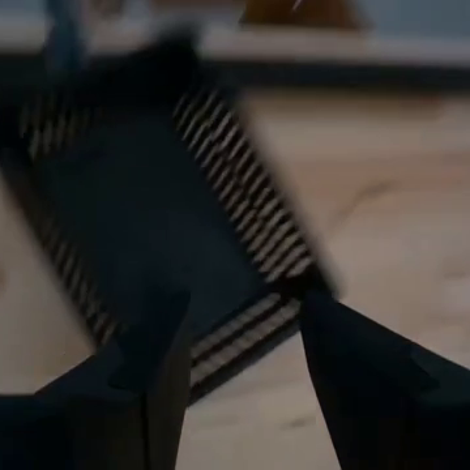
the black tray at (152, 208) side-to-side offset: left 46 mm
